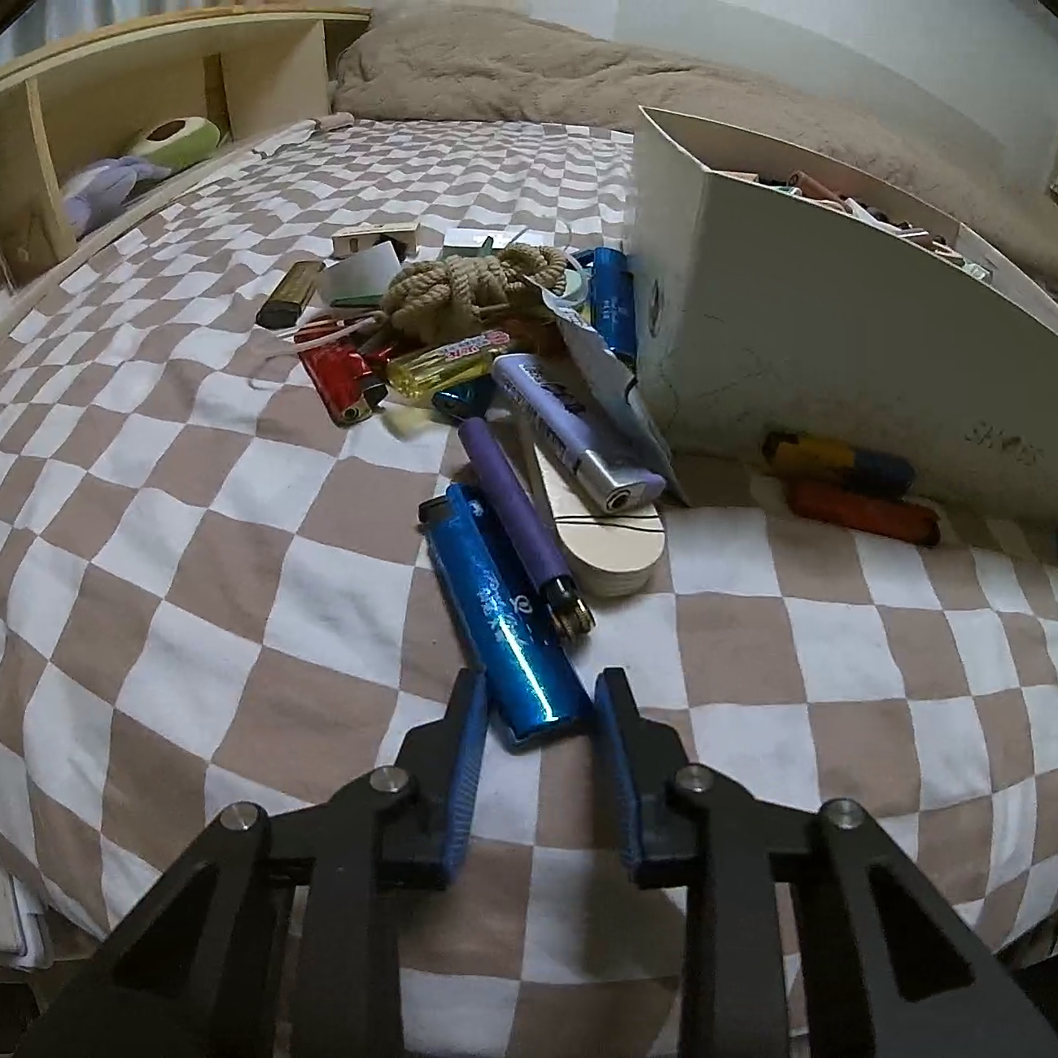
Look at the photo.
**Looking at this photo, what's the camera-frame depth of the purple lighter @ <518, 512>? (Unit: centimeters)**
Approx. 13.9 cm

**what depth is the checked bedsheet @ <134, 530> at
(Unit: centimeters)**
Approx. 13.5 cm

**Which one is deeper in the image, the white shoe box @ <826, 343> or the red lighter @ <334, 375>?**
The red lighter

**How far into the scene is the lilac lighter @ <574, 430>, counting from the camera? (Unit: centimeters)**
Approx. 15.4 cm

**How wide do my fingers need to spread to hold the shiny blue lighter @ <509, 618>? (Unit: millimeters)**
Approx. 22 mm

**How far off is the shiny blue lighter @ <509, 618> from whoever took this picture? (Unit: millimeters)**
Approx. 127 mm

